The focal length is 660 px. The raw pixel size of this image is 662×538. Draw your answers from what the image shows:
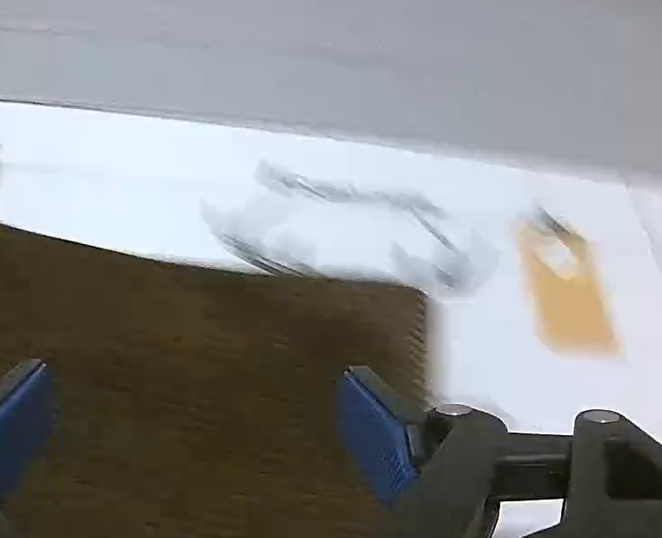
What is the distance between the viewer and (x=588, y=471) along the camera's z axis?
0.082m

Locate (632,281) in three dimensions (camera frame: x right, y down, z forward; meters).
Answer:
(0.224, 0.013, 0.459)

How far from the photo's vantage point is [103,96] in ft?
1.685

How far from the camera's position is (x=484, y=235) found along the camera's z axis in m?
0.469

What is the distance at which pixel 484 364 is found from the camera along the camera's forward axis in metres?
0.389

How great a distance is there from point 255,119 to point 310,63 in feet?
0.353

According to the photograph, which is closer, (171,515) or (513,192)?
(171,515)

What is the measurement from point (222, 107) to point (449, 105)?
202 mm

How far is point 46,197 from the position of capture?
1.404ft

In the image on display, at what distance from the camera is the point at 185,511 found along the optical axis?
0.253 m

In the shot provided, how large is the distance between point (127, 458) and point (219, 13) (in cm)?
50.6

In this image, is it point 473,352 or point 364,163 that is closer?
point 473,352

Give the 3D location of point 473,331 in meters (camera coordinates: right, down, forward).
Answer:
(0.088, 0.038, 0.405)

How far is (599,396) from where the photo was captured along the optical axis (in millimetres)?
384

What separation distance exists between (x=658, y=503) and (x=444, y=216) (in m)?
0.413

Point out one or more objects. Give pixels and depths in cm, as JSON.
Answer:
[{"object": "pants", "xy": [203, 361], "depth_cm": 30.7}]

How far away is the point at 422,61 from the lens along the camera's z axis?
2.064 feet
